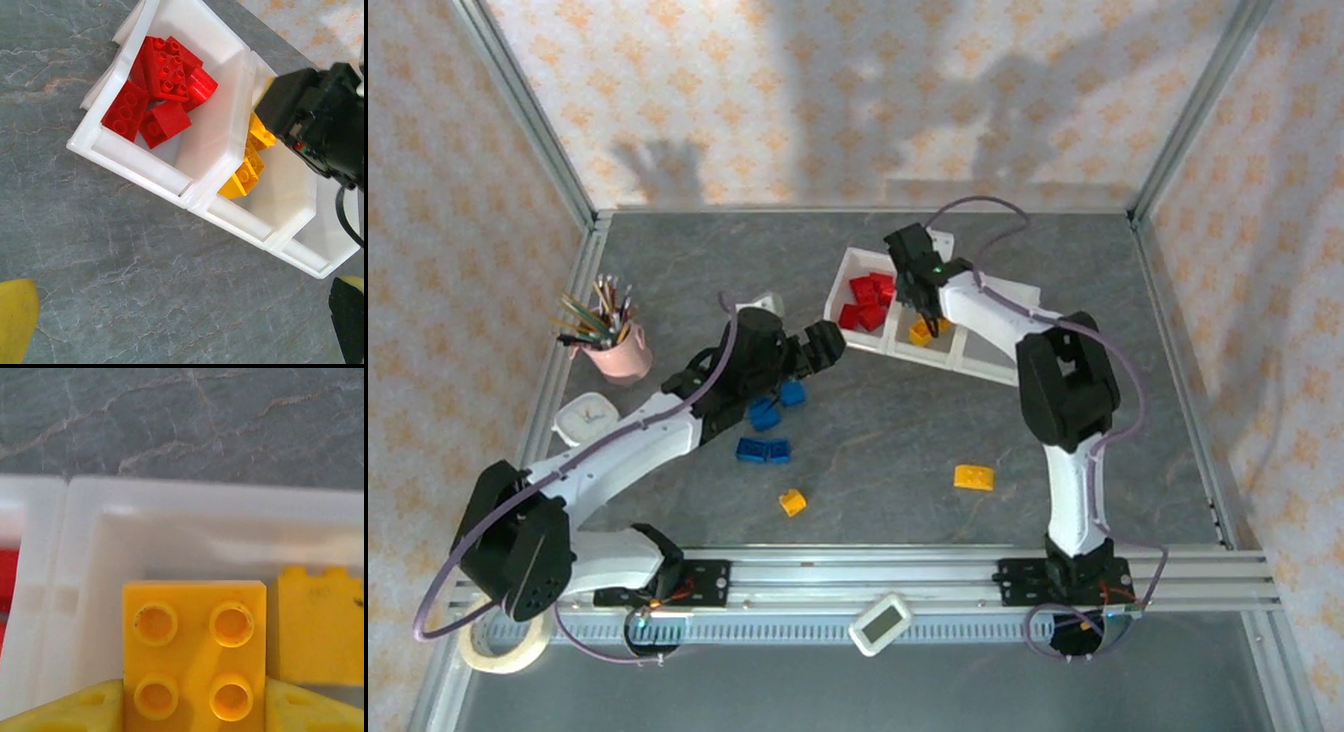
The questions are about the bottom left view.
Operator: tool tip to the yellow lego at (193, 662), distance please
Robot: Around 0.015 metres to the yellow lego at (193, 662).
